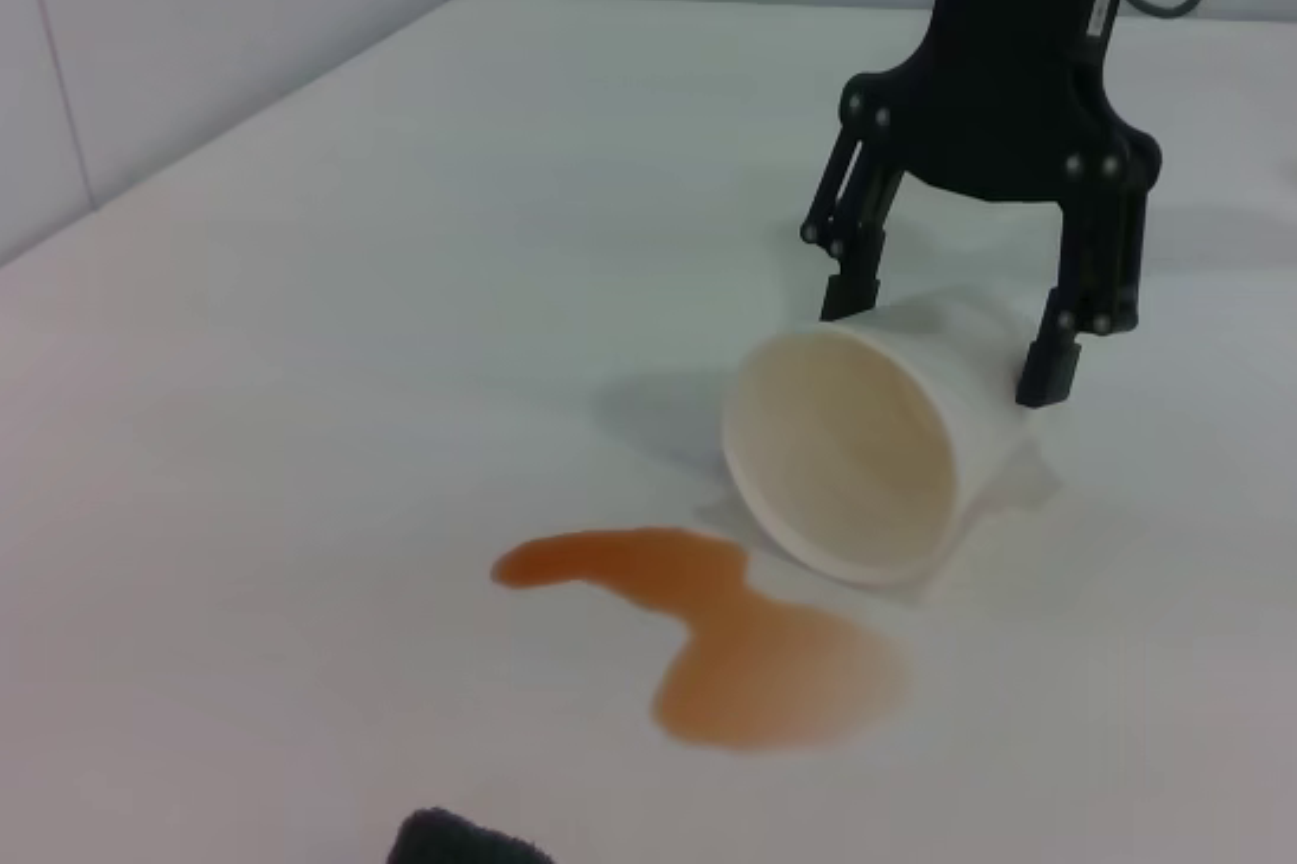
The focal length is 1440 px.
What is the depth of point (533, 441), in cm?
45.6
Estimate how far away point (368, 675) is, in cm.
36.0
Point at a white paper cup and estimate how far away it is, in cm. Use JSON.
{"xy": [872, 427], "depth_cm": 40.3}
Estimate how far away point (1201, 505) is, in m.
0.421
